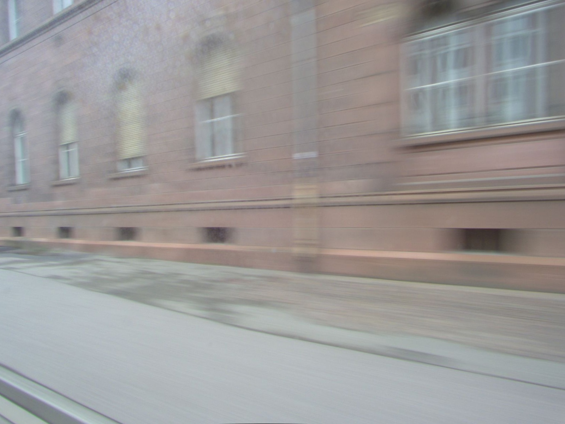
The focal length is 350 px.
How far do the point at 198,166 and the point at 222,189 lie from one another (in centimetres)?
84

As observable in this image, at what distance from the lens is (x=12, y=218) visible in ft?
41.1

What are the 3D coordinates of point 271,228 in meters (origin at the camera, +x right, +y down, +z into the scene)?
(-0.23, 0.33, 7.13)

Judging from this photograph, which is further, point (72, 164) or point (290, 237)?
point (72, 164)

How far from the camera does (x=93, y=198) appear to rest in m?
10.2

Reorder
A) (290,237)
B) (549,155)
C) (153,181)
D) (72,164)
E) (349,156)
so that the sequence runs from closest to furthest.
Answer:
(549,155) → (349,156) → (290,237) → (153,181) → (72,164)

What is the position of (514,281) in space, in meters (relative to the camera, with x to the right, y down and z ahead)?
(3.30, 0.96, 5.14)

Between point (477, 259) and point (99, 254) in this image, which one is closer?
point (477, 259)

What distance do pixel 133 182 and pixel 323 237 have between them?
570 centimetres

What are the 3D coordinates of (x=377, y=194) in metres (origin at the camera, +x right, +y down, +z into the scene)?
(1.66, -0.30, 6.20)

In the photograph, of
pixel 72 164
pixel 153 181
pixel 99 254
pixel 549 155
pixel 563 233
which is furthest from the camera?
pixel 72 164

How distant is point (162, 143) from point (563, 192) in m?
8.00

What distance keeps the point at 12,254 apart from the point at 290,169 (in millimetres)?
9364

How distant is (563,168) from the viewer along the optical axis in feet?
17.2

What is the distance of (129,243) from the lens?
9202 mm

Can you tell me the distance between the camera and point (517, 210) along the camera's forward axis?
5.18 metres

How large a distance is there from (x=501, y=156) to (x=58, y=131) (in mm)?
12555

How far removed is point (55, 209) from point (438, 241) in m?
11.6

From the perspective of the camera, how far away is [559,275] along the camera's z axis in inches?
193

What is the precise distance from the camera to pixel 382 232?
6076 mm

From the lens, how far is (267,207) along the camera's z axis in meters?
7.12

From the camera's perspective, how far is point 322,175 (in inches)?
263

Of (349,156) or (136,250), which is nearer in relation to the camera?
(349,156)
